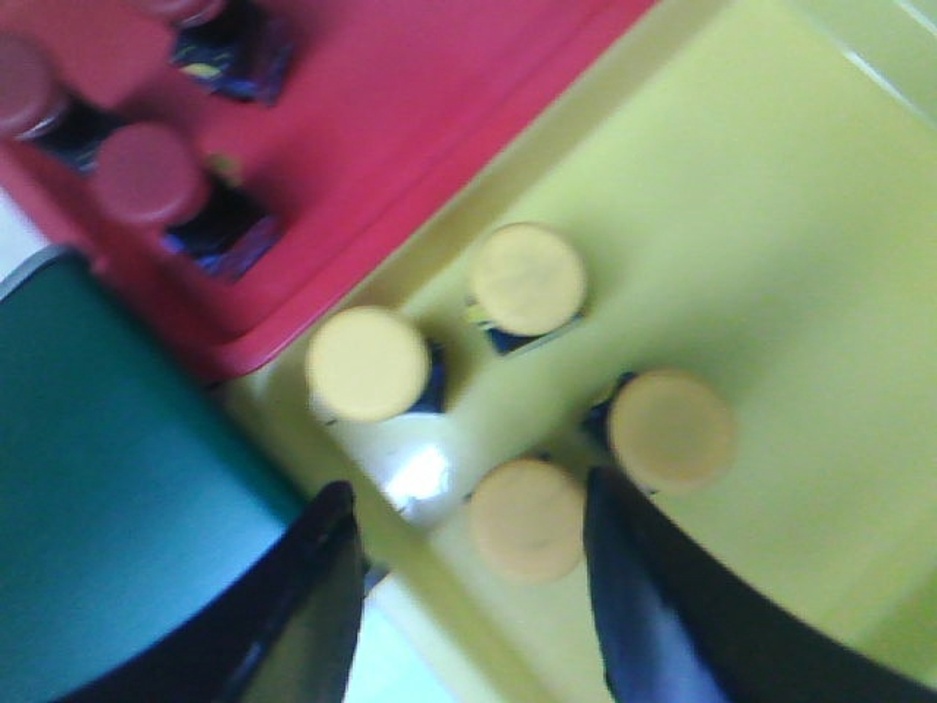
State whether the red tray at (404, 94) appears left or right of the gripper. Use a full sentence.
Answer: For alignment with the red tray at (404, 94), the direction of travel is left.
Estimate the left/right move needed to align the gripper with the yellow tray at (740, 186). Give it in millimeters. Roughly is fine. Use a full sentence.
Answer: For the fingers to line up with the yellow tray at (740, 186), the hand should shift 113mm to the right.
remaining end effector advance to the yellow tray at (740, 186) (millimeters)? Roughly is fine. Use a full sentence.
Answer: Along the tool axis, the yellow tray at (740, 186) sits beyond the tool tip by 214mm.
